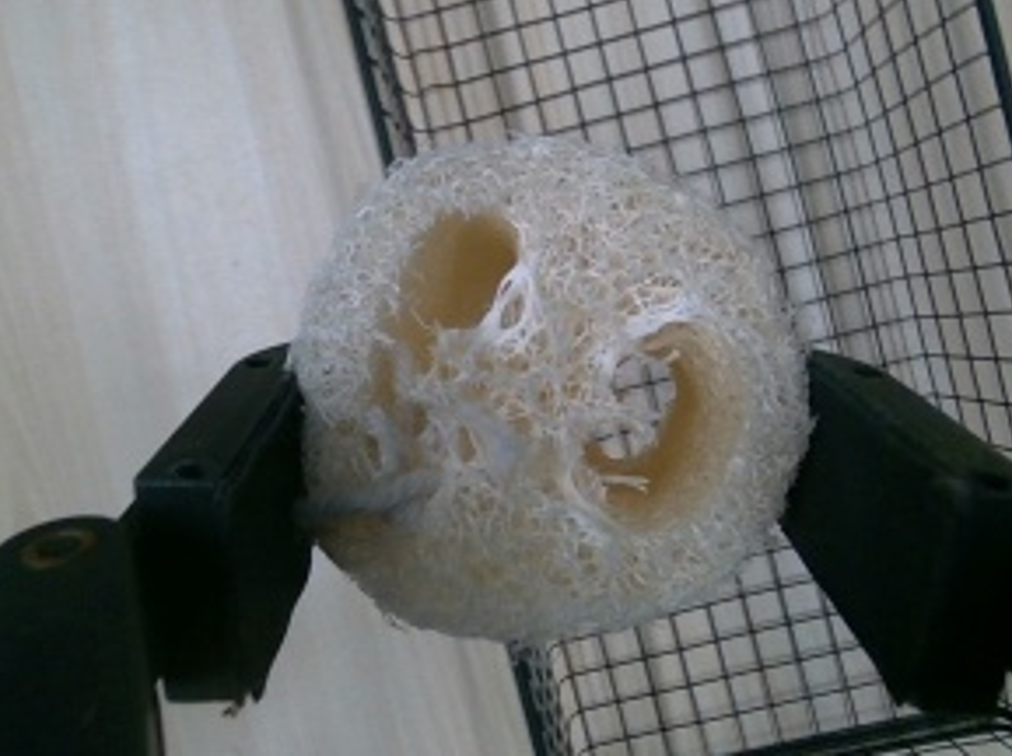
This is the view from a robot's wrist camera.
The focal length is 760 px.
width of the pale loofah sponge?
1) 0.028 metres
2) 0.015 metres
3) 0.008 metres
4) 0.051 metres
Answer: 4
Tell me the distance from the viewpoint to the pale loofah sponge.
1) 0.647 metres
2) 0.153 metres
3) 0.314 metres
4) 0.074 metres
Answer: 4
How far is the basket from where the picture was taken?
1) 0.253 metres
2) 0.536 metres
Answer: 1
